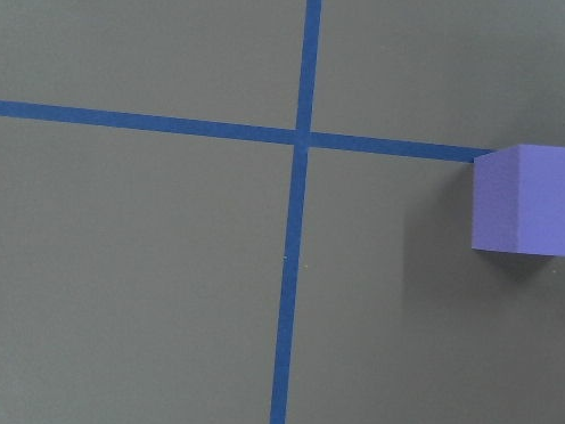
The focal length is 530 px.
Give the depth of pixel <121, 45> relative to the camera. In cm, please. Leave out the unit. 33.2
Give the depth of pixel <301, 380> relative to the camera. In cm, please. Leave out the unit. 32.3
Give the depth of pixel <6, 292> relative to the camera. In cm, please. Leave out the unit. 31.9
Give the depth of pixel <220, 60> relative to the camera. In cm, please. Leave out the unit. 33.4
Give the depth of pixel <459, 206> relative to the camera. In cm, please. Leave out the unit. 33.4
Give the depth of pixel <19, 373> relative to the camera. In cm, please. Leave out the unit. 31.6
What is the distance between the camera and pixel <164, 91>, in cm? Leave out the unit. 33.1
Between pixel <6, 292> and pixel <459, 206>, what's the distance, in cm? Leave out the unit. 28.3
